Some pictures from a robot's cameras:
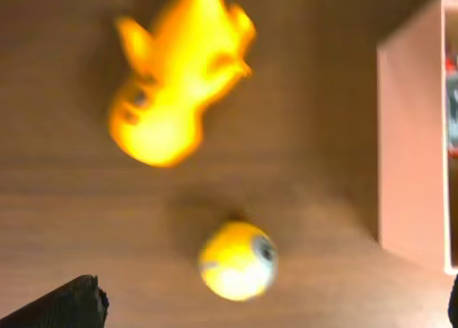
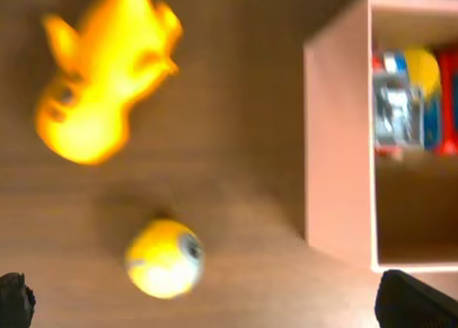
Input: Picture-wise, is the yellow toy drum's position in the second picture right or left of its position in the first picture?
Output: Left
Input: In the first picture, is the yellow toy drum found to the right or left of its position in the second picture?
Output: Right
